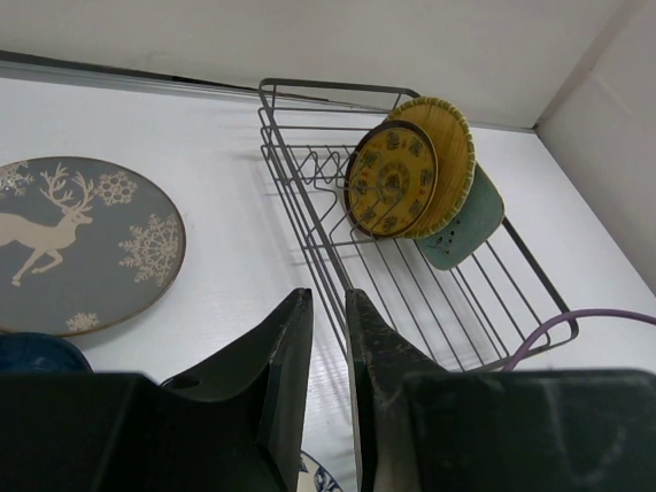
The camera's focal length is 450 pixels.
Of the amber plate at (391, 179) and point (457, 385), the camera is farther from the amber plate at (391, 179).
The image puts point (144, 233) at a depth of 47.5 cm.
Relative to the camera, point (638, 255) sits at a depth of 80.9 cm.
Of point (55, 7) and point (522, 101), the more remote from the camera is point (522, 101).
